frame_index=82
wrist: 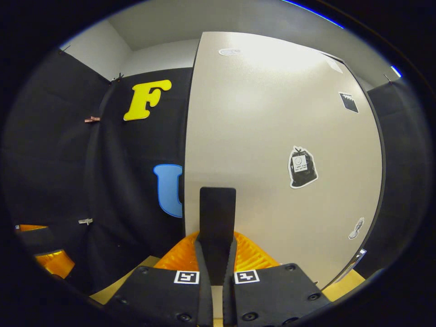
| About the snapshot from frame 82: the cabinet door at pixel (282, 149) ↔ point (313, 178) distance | 6.3 cm |
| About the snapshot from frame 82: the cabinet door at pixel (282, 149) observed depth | 17.0 cm |
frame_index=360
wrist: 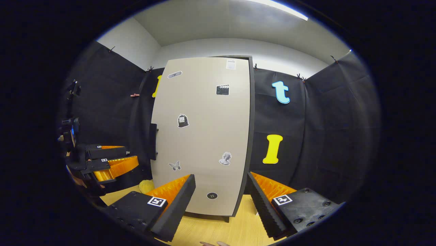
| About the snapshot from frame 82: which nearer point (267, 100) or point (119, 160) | point (267, 100) |
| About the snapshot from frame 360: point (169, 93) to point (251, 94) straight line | 28.3 cm |
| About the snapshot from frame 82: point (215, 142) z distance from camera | 17.3 cm |
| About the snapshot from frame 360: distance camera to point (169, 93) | 35.0 cm |
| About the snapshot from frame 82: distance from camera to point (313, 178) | 16.3 cm |
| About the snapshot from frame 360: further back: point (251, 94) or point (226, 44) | point (226, 44) |
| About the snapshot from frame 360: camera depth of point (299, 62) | 85.8 cm |
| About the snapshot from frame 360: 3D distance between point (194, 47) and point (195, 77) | 138.3 cm |
